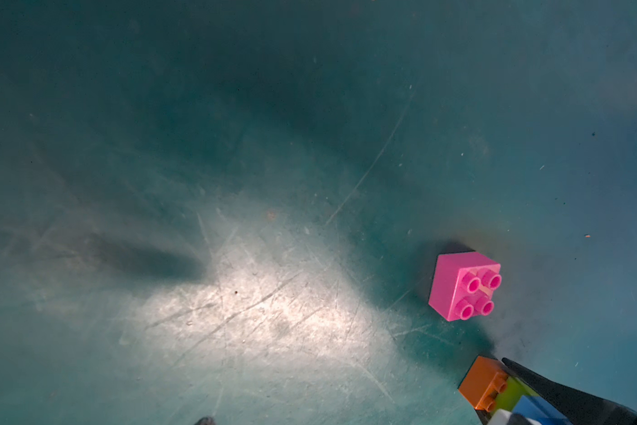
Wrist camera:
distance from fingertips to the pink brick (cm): 9.5
